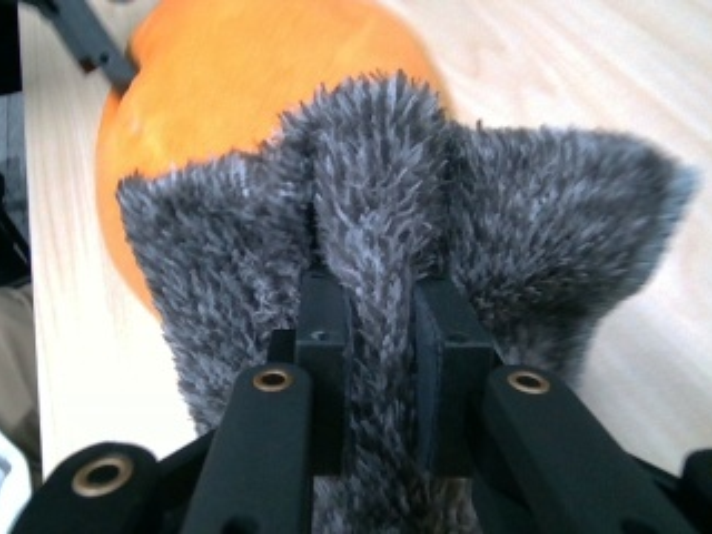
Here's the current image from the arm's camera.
From where the picture was taken, pixel [648, 167] is about 8 centimetres away.
From the viewpoint of this photo, pixel [310, 185] is 8 centimetres away.
Pixel [248, 288] lies at roughly 9 centimetres from the camera.
Measured from the camera, pixel [548, 225] is 8 centimetres away.
From the viewpoint of this photo, pixel [1, 361] is 28 centimetres away.
The actual distance between pixel [310, 185] and pixel [428, 43] is close to 21 centimetres.
